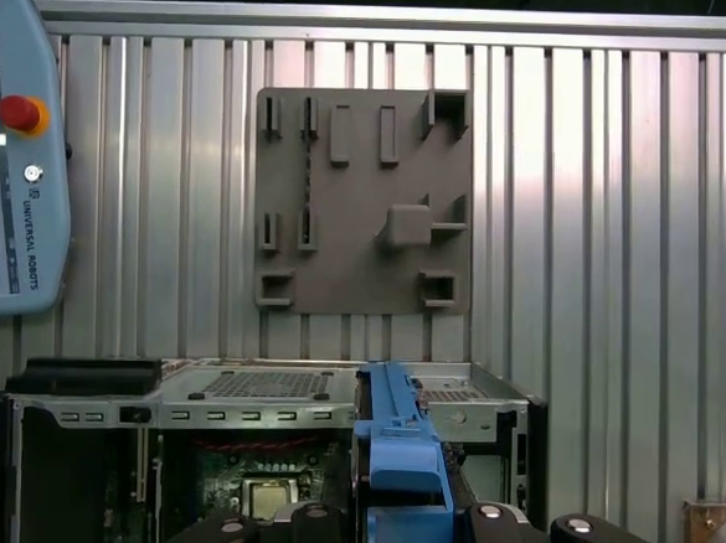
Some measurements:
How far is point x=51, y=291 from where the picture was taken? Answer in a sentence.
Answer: Point x=51, y=291 lies at roughly 433 mm from the camera.
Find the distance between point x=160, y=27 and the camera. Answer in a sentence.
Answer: Along the camera's viewing axis, point x=160, y=27 is 476 mm out.
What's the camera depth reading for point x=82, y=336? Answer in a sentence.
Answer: From the lens, point x=82, y=336 is about 467 mm away.
